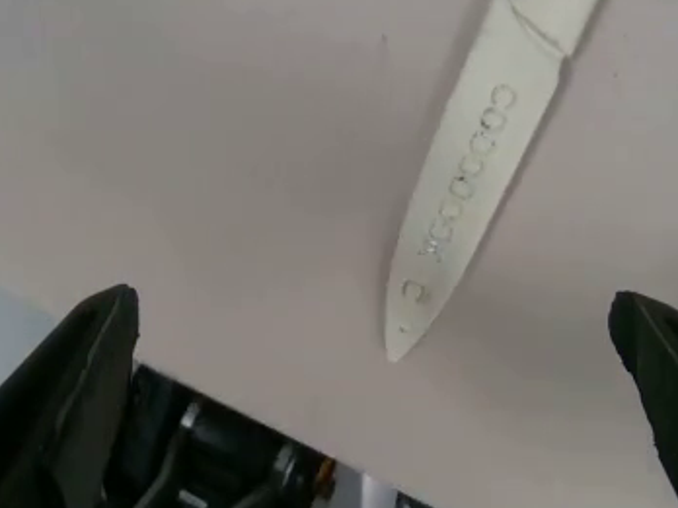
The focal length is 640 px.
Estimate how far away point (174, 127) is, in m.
0.247
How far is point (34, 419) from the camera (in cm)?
8.7
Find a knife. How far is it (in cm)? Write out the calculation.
Pixel: (470, 150)
Opposite edges: (432, 136), (515, 175)
Size in pixels = sqrt((515 - 432)^2 + (175 - 136)^2) = 92 px
Actual size: about 3.2 cm
Distance = focal length * actual size / size in pixels = 640 * 3.2 / 92 = 22.3 cm
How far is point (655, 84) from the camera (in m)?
0.206
